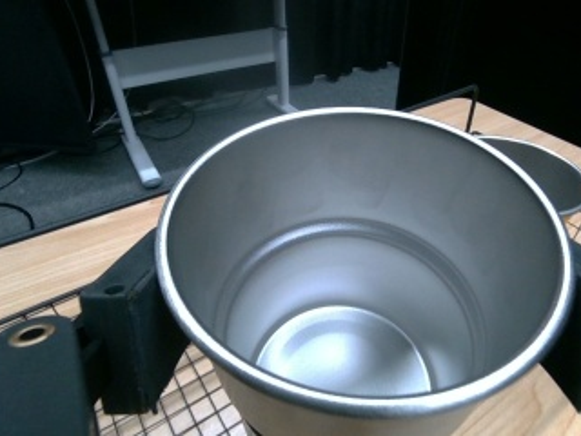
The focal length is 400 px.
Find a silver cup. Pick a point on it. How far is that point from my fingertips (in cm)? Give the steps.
Where the fingertips would meet: pixel (344, 244), depth ≈ 11.4 cm
Silver cup: pixel (362, 273), depth ≈ 11.7 cm
Ahead = object depth - fingertip depth = 11.7 - 11.4 = 0.3 cm
Right of the fingertips ≈ 0.6 cm
Down from the fingertips ≈ 0.9 cm
Straight-line distance = √(ahead² + right² + down²) = √(0.3² + 0.6² + 0.9²) = 1.1 cm
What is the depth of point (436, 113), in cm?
54.5
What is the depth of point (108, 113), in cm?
178.1
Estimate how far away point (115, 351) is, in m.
0.065
